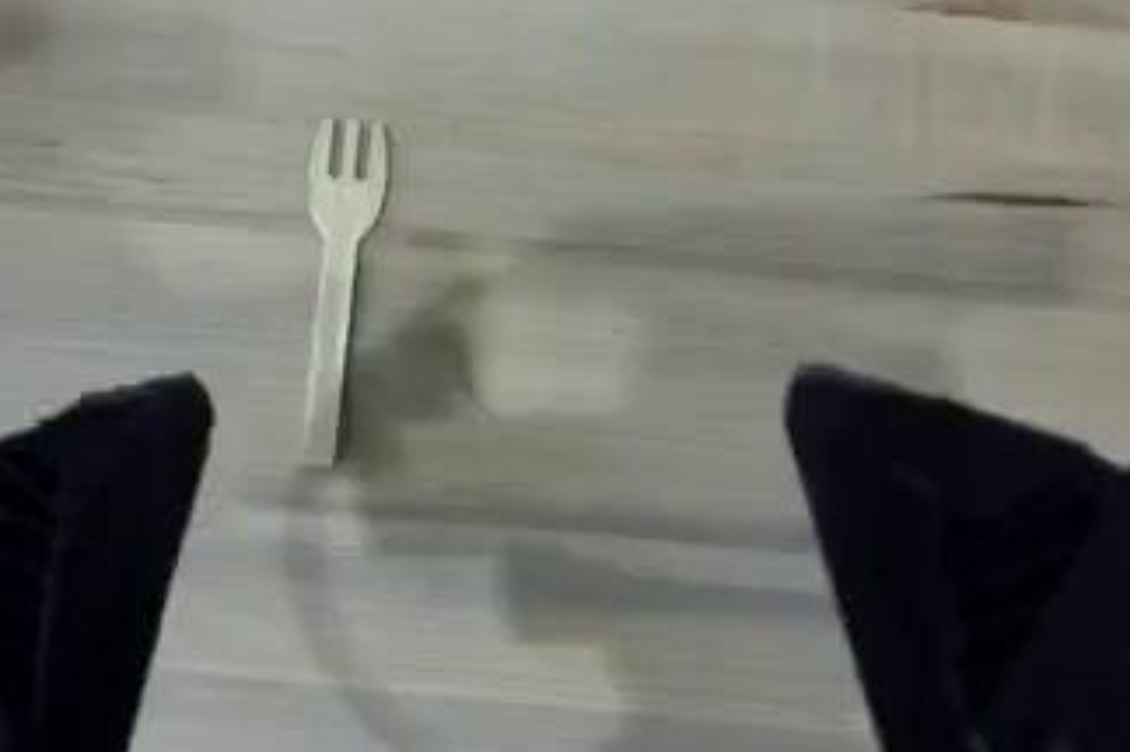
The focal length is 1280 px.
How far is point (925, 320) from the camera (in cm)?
41.4
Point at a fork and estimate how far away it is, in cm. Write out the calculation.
Location: (351, 141)
Edges: (342, 425), (349, 121)
Apparent size = sqrt((349 - 342)^2 + (425 - 121)^2) = 304 px
True size: about 9.8 cm
Distance from the camera = focal length * true size / apparent size = 1280 * 9.8 / 304 = 41.3 cm
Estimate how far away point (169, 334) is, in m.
0.41
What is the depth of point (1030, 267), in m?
0.41
